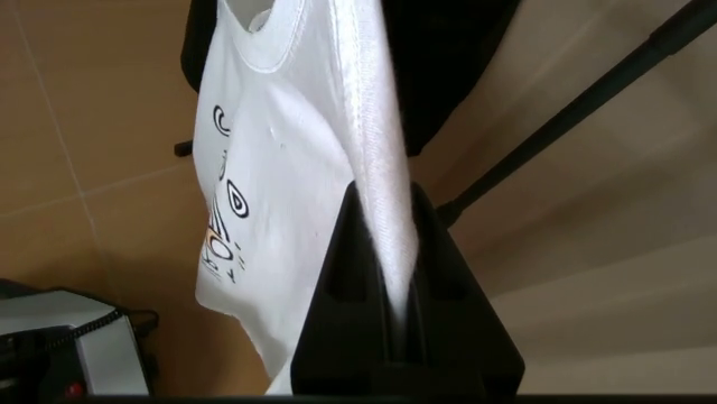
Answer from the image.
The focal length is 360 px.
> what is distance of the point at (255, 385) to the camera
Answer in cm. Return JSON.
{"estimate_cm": 104.1}
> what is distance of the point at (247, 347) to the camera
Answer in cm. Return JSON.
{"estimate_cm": 103.3}
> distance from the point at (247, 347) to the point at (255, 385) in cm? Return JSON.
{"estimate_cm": 11.8}
